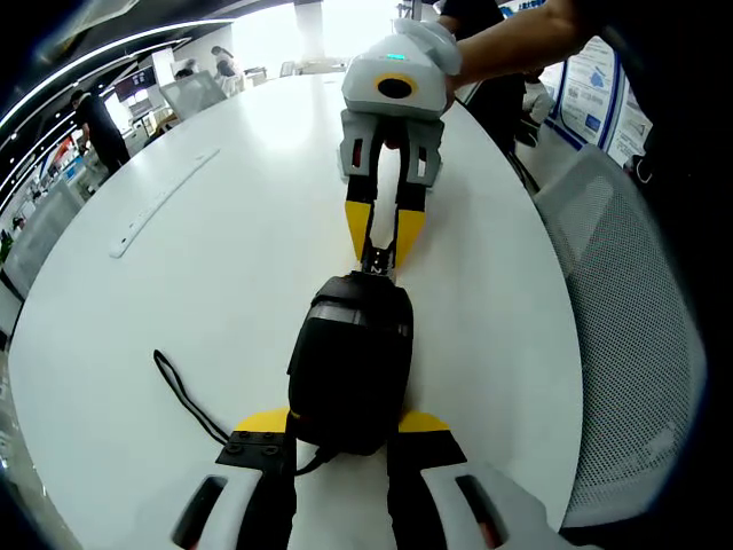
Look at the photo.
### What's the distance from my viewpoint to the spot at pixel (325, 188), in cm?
Somewhere near 28 cm.

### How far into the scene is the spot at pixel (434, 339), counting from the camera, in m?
Depth: 0.17 m.

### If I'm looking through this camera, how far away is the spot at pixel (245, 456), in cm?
I'd estimate 6 cm.

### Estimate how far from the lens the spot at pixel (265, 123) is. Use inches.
Roughly 18 in.

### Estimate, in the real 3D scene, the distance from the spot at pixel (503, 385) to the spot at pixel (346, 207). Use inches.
Estimated: 7 in.

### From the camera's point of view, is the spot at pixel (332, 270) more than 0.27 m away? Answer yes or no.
no

